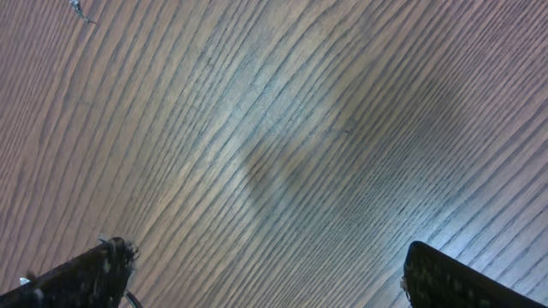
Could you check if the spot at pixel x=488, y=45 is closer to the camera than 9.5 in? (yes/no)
Yes.
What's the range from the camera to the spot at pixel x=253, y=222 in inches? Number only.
8.1
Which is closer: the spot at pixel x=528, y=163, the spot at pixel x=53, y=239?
spot at pixel x=528, y=163
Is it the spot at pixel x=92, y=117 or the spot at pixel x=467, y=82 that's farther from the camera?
spot at pixel x=92, y=117
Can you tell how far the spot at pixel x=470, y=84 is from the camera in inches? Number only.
6.6
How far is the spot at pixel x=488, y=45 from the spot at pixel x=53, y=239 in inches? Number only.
14.1
